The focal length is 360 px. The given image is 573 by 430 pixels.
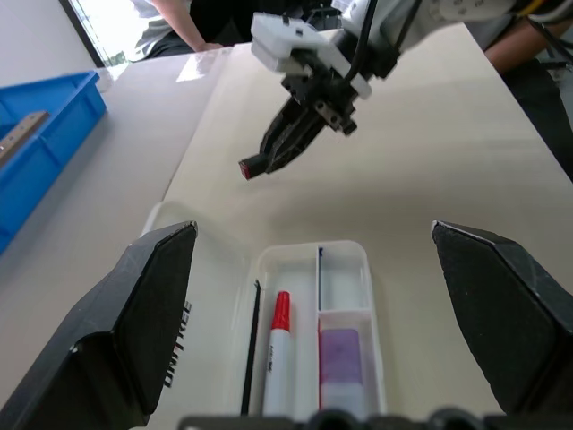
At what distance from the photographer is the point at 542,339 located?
0.200 feet

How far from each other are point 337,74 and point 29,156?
37.4cm

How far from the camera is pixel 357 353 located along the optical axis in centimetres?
22.1

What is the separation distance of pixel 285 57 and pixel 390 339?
0.20 meters

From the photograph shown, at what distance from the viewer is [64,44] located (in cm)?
106.1

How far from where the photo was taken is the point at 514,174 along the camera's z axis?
1.020 ft

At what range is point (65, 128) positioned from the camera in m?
0.48

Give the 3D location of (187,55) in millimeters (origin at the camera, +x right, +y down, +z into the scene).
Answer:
(-190, -320, 691)

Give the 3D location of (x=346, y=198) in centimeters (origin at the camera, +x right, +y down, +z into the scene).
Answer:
(5.8, -1.8, 32.9)

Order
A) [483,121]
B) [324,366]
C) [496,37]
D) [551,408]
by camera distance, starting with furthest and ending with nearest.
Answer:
[496,37], [483,121], [324,366], [551,408]

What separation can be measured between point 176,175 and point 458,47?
1.400 ft

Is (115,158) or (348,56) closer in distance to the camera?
(348,56)

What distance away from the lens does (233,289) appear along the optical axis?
10.31 inches

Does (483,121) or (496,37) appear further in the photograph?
(496,37)

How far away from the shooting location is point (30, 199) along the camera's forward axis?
413 millimetres

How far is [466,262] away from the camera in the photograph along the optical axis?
8.4 cm

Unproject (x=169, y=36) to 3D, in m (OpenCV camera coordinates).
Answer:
(-0.438, -0.694, 1.342)

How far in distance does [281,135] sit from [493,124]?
0.748ft

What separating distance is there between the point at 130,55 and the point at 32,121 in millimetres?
1077

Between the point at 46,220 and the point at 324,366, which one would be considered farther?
the point at 46,220

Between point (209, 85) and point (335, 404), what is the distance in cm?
51.0

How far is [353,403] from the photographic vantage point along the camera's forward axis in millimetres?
205

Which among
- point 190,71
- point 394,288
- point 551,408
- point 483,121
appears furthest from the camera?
point 190,71
